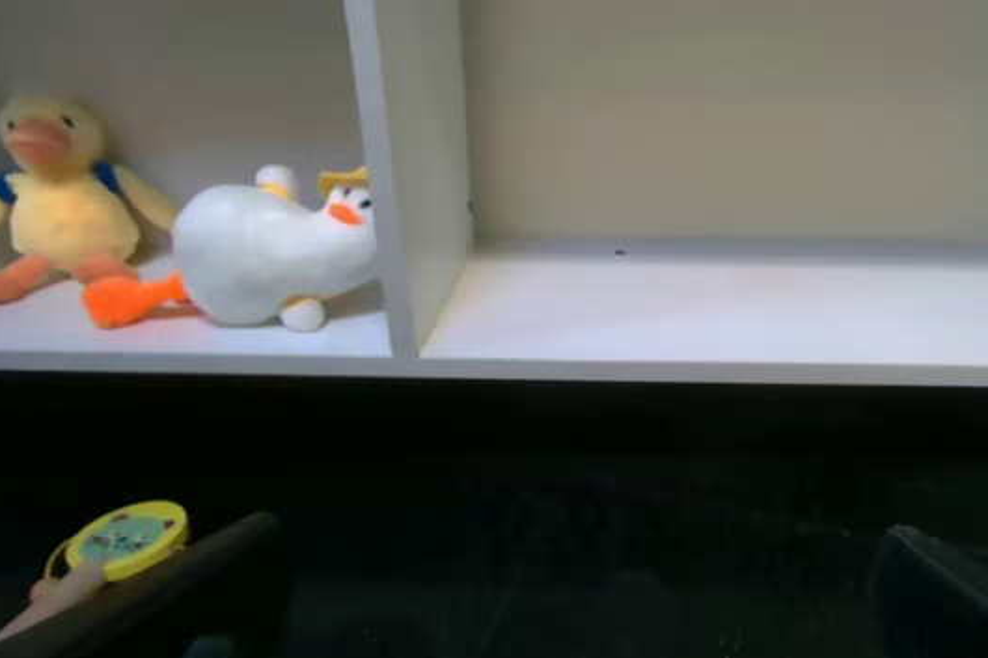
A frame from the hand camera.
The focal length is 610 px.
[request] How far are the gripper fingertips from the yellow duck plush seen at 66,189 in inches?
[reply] 16.8 in
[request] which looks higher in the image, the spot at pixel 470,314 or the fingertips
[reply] the spot at pixel 470,314
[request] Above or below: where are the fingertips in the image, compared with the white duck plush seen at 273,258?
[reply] below
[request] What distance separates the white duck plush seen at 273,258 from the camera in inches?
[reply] 11.8 in
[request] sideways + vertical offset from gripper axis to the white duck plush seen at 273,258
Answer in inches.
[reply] 6.2 in left, then 1.3 in down
